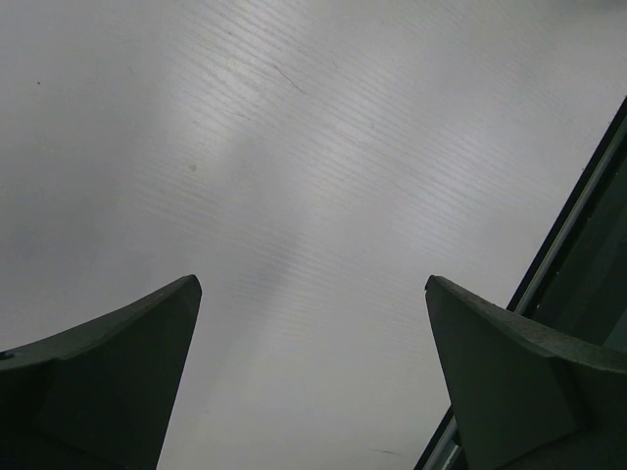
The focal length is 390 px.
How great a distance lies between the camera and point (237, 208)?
24.1cm

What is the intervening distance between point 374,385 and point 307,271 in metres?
0.129

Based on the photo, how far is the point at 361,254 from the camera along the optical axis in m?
0.283

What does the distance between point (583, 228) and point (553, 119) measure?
0.120 meters

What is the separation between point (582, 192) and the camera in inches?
13.82

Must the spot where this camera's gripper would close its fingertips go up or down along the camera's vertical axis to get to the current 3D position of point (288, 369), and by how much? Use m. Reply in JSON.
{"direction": "down", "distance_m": 0.080}

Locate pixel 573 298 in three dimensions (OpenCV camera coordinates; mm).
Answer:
(260, 58, 385)

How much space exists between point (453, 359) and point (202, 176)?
0.171 metres

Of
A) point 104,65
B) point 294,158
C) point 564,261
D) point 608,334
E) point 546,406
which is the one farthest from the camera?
point 608,334

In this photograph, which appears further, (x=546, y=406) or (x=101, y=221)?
(x=101, y=221)

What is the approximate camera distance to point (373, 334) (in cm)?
31.0

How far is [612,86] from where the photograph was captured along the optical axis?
32.1cm

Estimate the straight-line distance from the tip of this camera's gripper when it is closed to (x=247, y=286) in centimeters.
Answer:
11.9

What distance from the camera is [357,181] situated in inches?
10.39

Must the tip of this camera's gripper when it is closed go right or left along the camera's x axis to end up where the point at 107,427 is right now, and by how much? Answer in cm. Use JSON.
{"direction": "left", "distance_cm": 4.5}

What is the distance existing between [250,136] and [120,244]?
99mm

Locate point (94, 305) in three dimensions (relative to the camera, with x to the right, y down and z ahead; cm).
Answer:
(-13.3, 3.9, 22.9)

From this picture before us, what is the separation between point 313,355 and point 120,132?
7.90 inches

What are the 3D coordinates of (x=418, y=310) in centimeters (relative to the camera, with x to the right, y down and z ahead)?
(8.5, 5.8, 32.0)

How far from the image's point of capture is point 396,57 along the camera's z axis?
24.7cm

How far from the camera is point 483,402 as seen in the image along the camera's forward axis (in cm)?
10.0

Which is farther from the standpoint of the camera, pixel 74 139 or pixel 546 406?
pixel 74 139

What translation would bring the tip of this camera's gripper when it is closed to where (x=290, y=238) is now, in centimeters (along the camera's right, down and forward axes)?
(-1.6, -1.9, 11.0)

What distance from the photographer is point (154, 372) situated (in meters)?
0.110

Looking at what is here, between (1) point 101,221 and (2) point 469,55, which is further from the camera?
(2) point 469,55

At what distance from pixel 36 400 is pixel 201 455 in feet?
0.867

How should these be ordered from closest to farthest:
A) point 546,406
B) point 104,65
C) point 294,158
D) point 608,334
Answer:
point 546,406 < point 104,65 < point 294,158 < point 608,334
